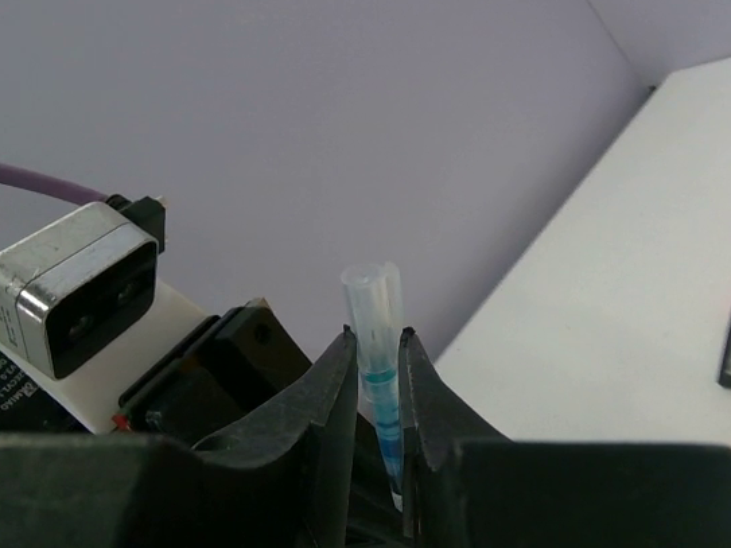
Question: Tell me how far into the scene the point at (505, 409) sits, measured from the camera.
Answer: About 54.6 centimetres

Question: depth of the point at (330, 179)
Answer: About 69.2 centimetres

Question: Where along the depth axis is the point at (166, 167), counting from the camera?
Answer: About 62.8 centimetres

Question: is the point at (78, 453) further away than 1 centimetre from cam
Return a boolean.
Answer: True

